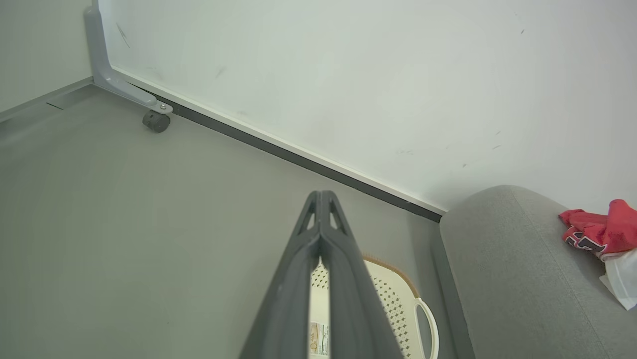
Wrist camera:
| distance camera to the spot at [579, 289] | 41 cm. |
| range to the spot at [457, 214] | 68 cm. |
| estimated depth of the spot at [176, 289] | 45 cm. |
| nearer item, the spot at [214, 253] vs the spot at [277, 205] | The spot at [214, 253]. |
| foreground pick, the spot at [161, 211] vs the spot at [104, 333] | The spot at [104, 333]. |
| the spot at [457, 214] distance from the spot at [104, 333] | 82 cm. |
